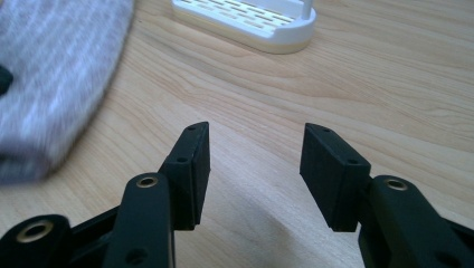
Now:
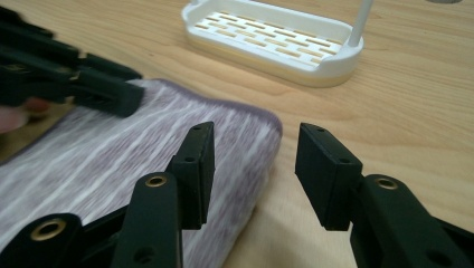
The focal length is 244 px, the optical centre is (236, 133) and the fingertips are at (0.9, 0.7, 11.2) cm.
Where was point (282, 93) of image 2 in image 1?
[243, 55]
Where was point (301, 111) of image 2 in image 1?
[255, 69]
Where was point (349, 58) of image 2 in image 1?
[299, 28]
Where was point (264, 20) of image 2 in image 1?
[240, 0]
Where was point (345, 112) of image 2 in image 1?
[292, 72]
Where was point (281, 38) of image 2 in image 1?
[251, 14]
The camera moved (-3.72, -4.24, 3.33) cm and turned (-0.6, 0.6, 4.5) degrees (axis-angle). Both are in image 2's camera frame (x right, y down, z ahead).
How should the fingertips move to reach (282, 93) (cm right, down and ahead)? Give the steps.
Same point in image 1: (243, 55)
Lens distortion: small
With the camera's turn undone = (243, 55) rotated by (0.6, -0.6, -4.5) degrees = (234, 52)
Parallax in x = 234 − 282 = -48 px
Pixels from centre = 234 − 236 = -2 px
Depth = (focal length × move right − pixels from centre × move ahead) / parallax = (244 × (-3.72) − (-2) × 3.33) / (-48) = (-907.68 − (-6.66)) / (-48) = -901.02 / (-48) = 18.8 cm
Right of the camera = (x − centre x) × depth / focal length = (282 − 236) × 18.8 / 244 = 3.5 cm
Down from the camera = (y − centre y) × depth / focal length = (93 − 133) × 18.8 / 244 = -3.1 cm
From the fingertips = (right, down, depth) − fingertips = (3.5, -3.1, 18.8) − (0.9, 0.7, 11.2) = (2.6, -3.8, 7.6) cm
Between the fingers? no
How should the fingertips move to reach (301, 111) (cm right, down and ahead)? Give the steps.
Same point in image 1: (255, 69)
Lens distortion: small
With the camera's turn undone = (255, 69) rotated by (0.6, -0.6, -4.5) degrees = (247, 65)
Parallax in x = 247 − 301 = -54 px
Pixels from centre = 247 − 236 = 11 px
Depth = (focal length × move right − pixels from centre × move ahead) / parallax = (244 × (-3.72) − 11 × 3.33) / (-54) = (-907.68 − 36.63) / (-54) = -944.31 / (-54) = 17.5 cm
Right of the camera = (x − centre x) × depth / focal length = (301 − 236) × 17.5 / 244 = 4.7 cm
Down from the camera = (y − centre y) × depth / focal length = (111 − 133) × 17.5 / 244 = -1.6 cm
From the fingertips = (right, down, depth) − fingertips = (4.7, -1.6, 17.5) − (0.9, 0.7, 11.2) = (3.8, -2.3, 6.3) cm
Between the fingers? no
